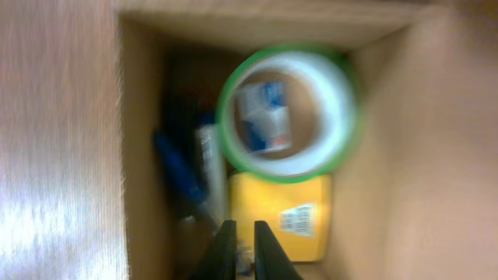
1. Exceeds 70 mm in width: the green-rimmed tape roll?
Yes.
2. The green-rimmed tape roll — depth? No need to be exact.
165 mm.
